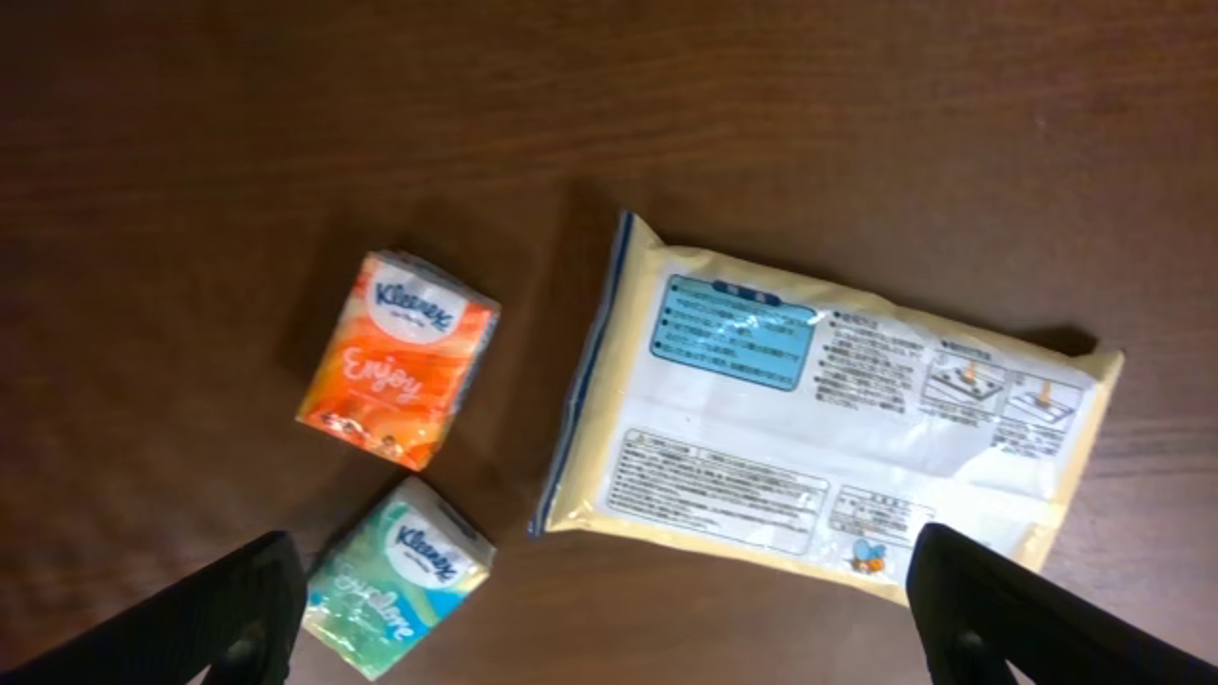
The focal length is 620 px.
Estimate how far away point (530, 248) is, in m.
0.258
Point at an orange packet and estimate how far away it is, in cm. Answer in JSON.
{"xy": [415, 322], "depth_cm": 23.4}
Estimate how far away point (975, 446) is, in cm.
24.5
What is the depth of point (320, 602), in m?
0.254
